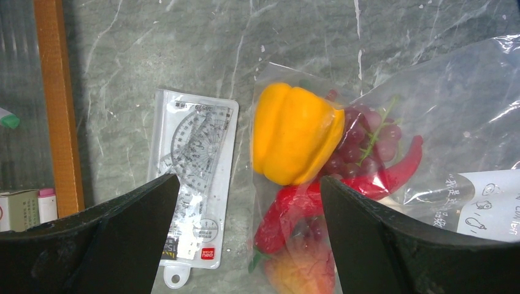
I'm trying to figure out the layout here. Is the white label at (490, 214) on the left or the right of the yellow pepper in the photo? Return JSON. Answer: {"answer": "right"}
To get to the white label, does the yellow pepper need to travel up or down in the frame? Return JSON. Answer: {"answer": "down"}
